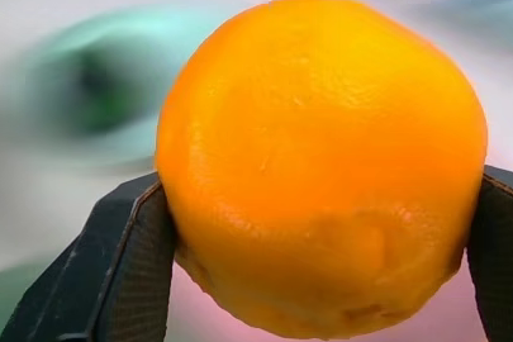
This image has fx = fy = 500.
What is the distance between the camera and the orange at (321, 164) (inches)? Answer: 3.0 inches
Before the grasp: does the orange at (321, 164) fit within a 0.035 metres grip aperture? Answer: No
